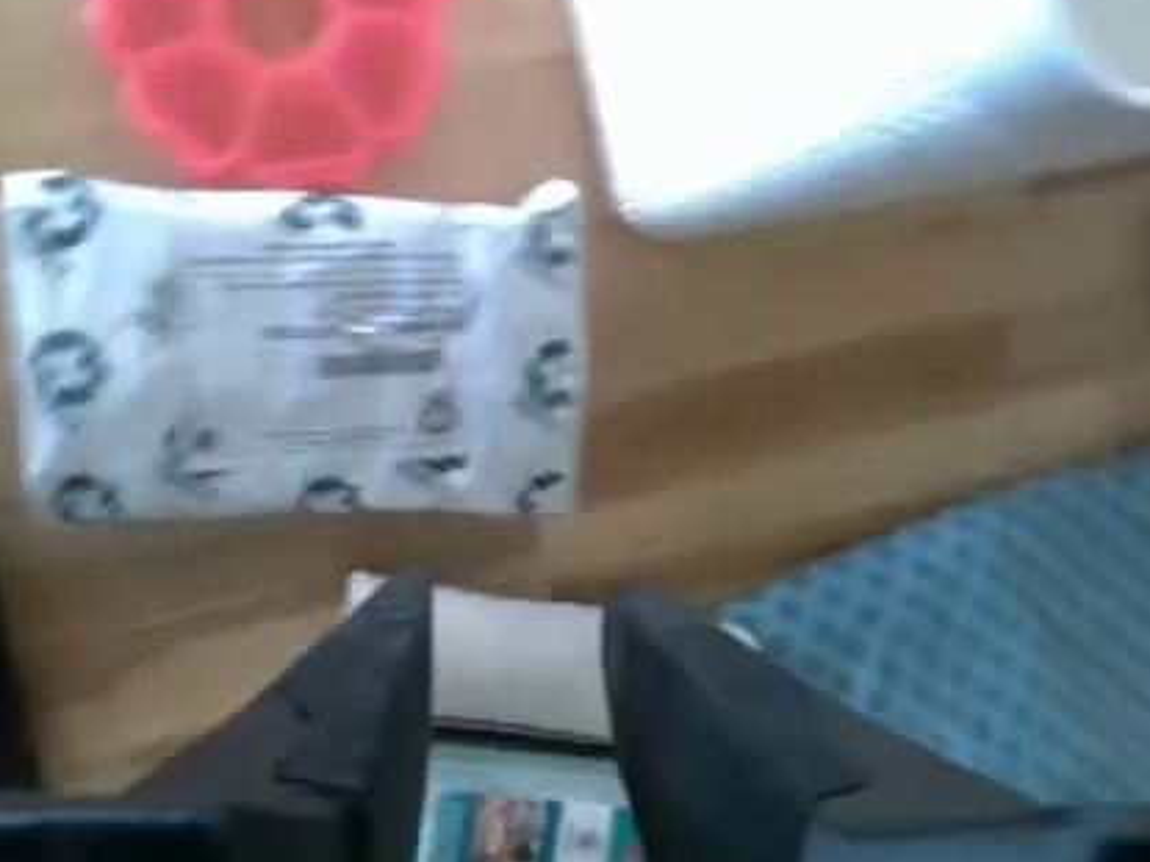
[request] distance from camera to the white printed packet? Use mm. Answer in a sentence.
[reply] Seen from the camera, the white printed packet lies at a depth of 287 millimetres.
[request] Need to know how long the white printed packet is before moving on. Use mm. Answer in a sentence.
[reply] The length of the white printed packet is about 184 millimetres.
[request] Estimate depth: the pink-red disc. Use mm. Answer in a sentence.
[reply] The camera is separated from the pink-red disc by 315 millimetres.
[request] Exceeds 180 millimetres in width: the white printed packet? Return a boolean.
[reply] False
[request] Report the point-to-point distance between the pink-red disc near [270, 34] and the white printed packet near [295, 342]. Use mm. Answer in a sentence.
[reply] distance from the pink-red disc to the white printed packet is roughly 117 millimetres
